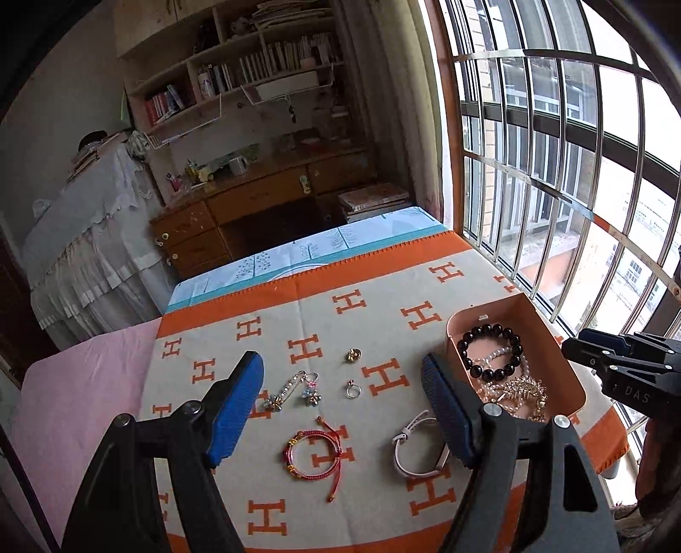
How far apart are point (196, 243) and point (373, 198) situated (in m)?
0.894

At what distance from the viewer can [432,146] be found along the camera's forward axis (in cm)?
68.1

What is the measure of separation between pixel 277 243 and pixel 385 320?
1.170 metres

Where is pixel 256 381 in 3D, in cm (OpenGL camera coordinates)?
(-3.5, -3.9, -10.1)

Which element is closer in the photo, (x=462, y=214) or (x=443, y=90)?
(x=443, y=90)

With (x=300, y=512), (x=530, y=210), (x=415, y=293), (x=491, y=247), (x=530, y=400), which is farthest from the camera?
(x=491, y=247)

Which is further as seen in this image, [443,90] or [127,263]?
[127,263]

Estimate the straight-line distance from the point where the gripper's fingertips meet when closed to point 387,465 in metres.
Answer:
0.183

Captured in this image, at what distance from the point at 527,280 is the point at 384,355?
75.5cm

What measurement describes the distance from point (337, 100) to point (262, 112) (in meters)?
0.460

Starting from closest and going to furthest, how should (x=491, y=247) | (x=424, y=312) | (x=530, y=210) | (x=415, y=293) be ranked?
(x=424, y=312), (x=415, y=293), (x=530, y=210), (x=491, y=247)

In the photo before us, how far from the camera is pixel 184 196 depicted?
3.938 ft

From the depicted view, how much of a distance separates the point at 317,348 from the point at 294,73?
1.334 meters

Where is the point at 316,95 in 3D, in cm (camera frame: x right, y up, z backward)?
(-13.7, 117.6, -127.8)

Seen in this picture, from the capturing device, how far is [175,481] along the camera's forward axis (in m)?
0.042

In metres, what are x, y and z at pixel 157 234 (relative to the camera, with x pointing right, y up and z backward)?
(-0.930, 0.278, -1.091)

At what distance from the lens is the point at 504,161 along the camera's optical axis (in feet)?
2.160

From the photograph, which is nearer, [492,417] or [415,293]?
[492,417]

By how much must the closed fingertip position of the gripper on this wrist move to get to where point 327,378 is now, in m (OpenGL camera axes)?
(-0.014, -0.081, -0.193)

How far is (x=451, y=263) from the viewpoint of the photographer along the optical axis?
0.440 metres

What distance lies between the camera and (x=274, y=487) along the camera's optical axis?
221 millimetres

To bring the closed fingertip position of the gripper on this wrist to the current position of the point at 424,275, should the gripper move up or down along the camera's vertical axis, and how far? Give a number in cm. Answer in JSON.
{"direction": "up", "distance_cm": 5.8}

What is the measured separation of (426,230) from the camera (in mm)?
540

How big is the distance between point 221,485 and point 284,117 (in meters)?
1.720

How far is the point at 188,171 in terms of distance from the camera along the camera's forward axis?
1336 mm

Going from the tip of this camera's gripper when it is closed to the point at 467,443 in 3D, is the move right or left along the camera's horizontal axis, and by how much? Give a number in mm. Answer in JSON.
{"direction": "right", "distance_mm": 38}

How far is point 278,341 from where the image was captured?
38.7cm
